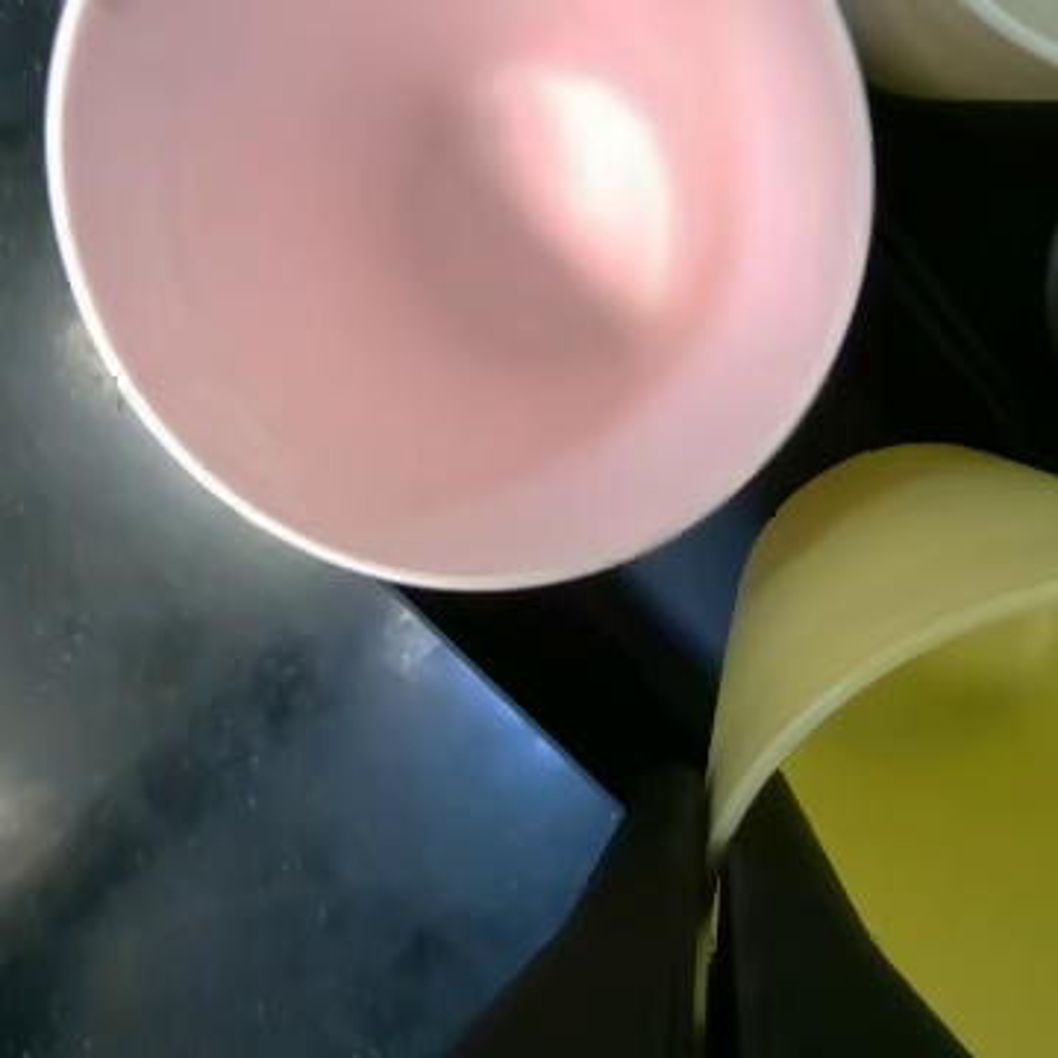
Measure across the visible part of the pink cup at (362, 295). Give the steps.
True span: about 7.2 cm
Opposite edges: (74, 295), (856, 295)
Span in the image = 856 - 74 = 782 px
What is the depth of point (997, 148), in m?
0.17
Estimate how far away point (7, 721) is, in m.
0.19
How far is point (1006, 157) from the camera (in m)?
0.17
